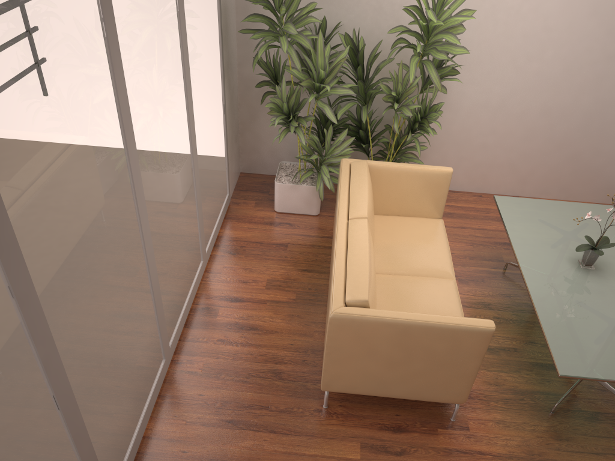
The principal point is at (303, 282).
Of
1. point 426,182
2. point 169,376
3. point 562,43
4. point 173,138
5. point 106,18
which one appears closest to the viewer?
point 106,18

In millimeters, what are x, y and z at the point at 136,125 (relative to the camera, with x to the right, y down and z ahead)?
(-791, -743, 2512)

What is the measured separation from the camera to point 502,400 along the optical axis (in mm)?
3368

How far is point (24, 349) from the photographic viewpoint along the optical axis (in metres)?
1.73

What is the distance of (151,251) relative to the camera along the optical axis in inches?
113

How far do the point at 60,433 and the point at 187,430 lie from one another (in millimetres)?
1126

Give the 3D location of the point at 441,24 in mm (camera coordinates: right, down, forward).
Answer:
(977, -1825, 3761)

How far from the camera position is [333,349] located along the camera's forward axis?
9.53ft

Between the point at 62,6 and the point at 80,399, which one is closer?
the point at 62,6

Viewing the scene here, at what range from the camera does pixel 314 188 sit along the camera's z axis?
4.72m

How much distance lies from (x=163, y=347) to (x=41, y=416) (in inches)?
54.9

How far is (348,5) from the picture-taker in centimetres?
440

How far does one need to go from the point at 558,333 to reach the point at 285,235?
2.39 m

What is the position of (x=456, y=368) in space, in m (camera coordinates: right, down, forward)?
(0.84, 0.47, 2.91)

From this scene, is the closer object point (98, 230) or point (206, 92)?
point (98, 230)

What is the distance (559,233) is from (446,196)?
858mm

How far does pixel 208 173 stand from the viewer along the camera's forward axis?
13.3ft

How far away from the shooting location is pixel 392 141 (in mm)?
5117

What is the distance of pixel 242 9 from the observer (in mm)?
4485

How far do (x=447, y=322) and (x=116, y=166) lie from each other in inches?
69.5

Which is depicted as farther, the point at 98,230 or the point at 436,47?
the point at 436,47

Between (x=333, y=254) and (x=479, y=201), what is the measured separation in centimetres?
268

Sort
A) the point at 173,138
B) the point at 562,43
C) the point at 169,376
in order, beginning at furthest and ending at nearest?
the point at 562,43 > the point at 169,376 > the point at 173,138
